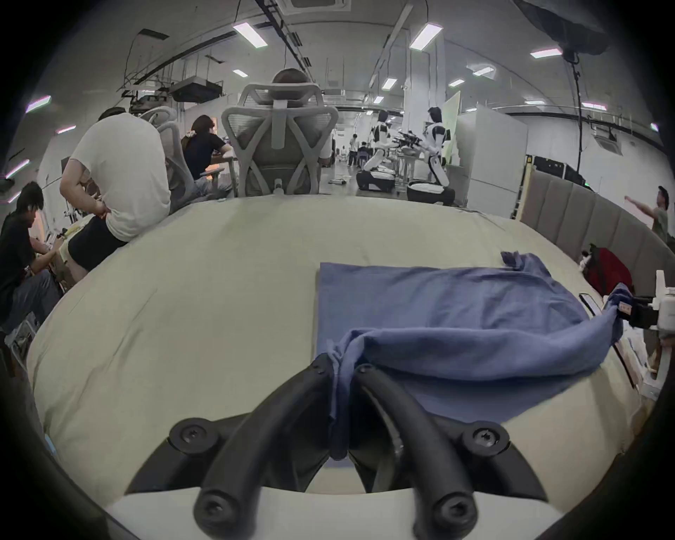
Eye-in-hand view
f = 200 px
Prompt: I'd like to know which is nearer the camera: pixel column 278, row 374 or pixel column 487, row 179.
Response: Pixel column 278, row 374

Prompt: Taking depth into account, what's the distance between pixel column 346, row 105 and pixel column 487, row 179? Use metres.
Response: 6.13 metres

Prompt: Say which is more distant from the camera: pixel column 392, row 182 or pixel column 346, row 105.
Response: Pixel column 346, row 105

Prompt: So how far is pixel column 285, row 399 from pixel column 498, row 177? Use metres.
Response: 3.58 metres

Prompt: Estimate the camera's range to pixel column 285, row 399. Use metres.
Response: 0.07 metres

